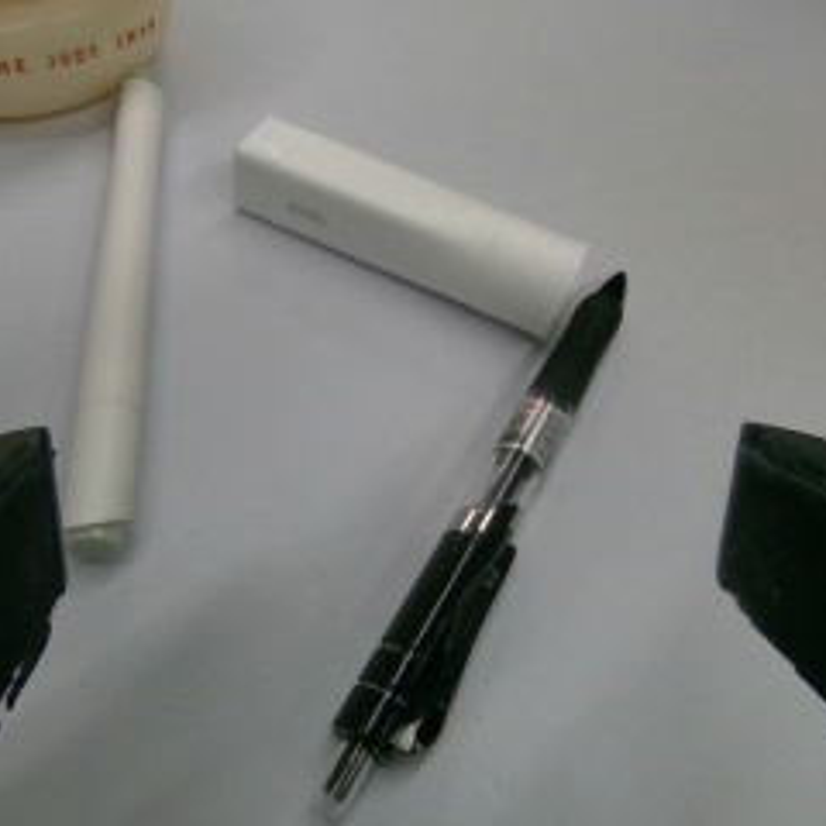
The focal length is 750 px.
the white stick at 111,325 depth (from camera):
17 cm
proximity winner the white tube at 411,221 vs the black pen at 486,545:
the black pen
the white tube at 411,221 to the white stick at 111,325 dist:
7 cm
